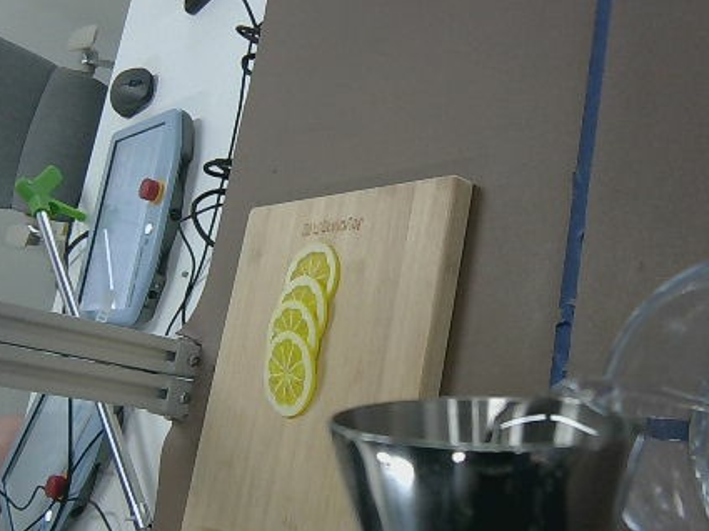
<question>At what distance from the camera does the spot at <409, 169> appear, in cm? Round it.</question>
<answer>54 centimetres</answer>
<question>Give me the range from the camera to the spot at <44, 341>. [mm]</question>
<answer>600 millimetres</answer>
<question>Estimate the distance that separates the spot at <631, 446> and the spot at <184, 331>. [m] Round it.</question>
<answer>0.58 metres</answer>
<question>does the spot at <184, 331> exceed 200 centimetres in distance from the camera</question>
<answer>no</answer>
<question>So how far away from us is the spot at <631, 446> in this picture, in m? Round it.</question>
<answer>0.17 metres</answer>
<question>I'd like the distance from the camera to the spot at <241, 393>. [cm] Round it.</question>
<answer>60 centimetres</answer>
